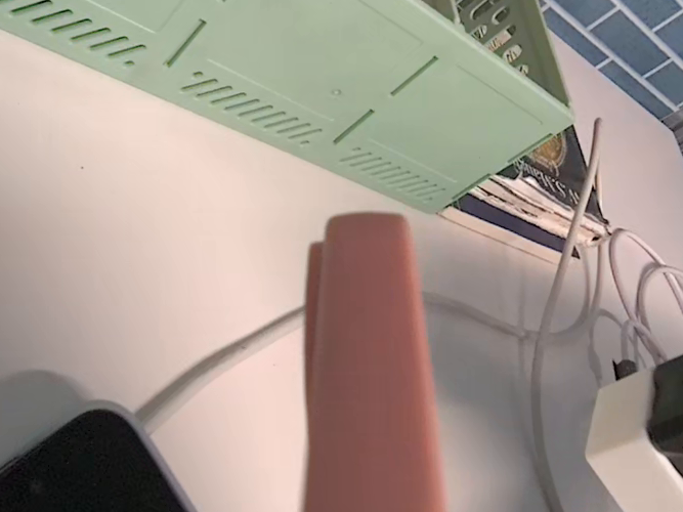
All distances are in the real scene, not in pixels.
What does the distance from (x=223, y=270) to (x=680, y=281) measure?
1.512 ft

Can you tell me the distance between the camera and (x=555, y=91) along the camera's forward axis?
0.299 meters

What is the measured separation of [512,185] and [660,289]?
24.2 centimetres

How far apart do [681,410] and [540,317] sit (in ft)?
0.718

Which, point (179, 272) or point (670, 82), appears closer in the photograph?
point (179, 272)

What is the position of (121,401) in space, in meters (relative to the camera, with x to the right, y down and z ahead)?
(-0.062, 0.038, 0.201)

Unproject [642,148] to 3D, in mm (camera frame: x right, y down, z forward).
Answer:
(295, -97, 653)

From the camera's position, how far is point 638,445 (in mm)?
166

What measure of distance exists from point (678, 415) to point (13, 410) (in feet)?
0.541

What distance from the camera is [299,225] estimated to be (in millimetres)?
280

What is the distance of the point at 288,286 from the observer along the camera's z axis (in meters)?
0.263

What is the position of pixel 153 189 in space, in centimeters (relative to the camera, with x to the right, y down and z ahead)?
(-6.4, -2.1, 23.7)

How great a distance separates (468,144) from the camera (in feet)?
0.984

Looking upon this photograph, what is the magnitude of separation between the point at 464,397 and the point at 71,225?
0.179 meters

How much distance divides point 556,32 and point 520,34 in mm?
362

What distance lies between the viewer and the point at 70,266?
206mm

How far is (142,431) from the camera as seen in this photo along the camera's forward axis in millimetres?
190

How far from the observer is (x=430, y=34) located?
0.241 metres

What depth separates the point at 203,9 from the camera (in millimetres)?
221

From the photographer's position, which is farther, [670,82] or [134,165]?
[670,82]
